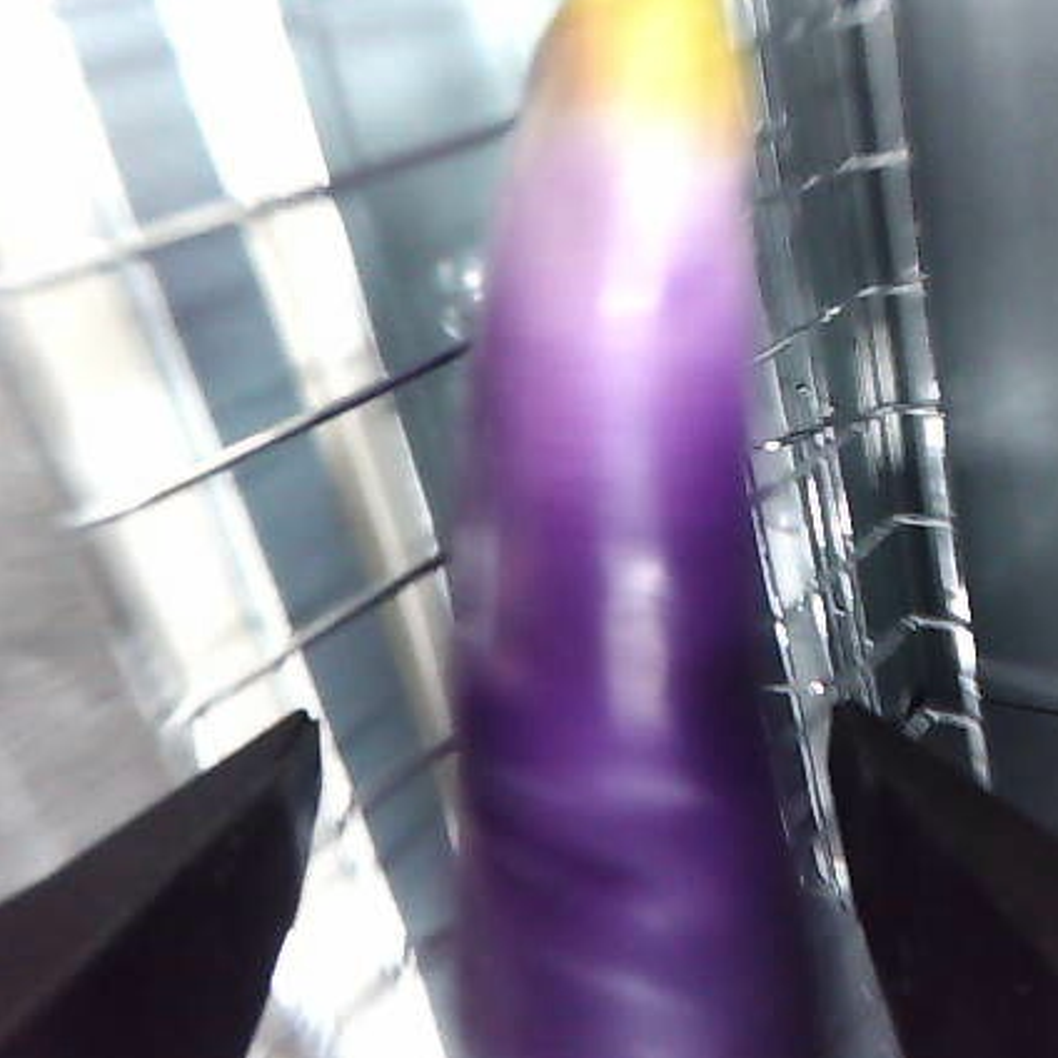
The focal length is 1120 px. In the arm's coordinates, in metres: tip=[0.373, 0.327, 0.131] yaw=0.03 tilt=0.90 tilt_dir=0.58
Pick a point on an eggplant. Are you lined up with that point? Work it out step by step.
Eggplant: at (617, 627)
Going straight down, the gripper lands at: (582, 743)
Offset right in the picture ≈ -0.015 m (measured parallel to the ground, though from here the point appears right of the landing spot)
Offset up in the picture ≈ 0.014 m
Picture right, in the arm's axes = (cos(yaw), sin(yaw)) = (cos(0.03), sin(0.03)) = (1.000, 0.030)
Picture up, in the arm's axes = (-sin(yaw), cos(yaw)) = (-0.030, 1.000)
Move = offset right × picture right + offset up × picture up = -0.015 × (1.000, 0.030) + 0.014 × (-0.030, 1.000) = (-0.015, 0.014) m
New position = tip + move = (0.373, 0.327) + (-0.015, 0.014) = (0.358, 0.341) m
Length of the move = √((-0.015)² + 0.014²) = 0.021 m
Lined up (within 0.02 m)? 0.021 ≥ 0.02, so no
